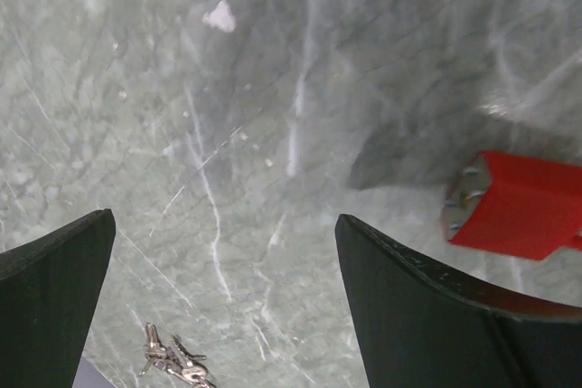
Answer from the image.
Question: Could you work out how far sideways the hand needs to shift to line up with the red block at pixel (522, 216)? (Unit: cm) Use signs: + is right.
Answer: 9.3

